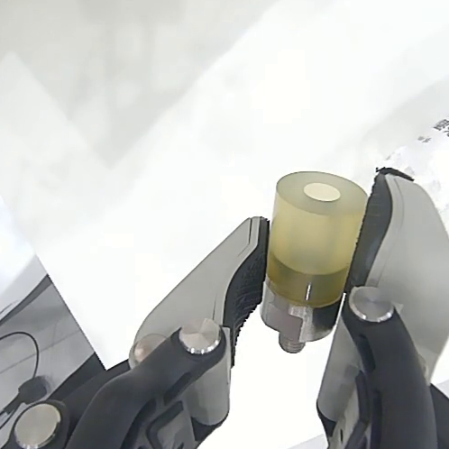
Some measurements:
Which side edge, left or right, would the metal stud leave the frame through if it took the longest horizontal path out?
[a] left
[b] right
a
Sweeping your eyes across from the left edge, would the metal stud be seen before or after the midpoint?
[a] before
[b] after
b
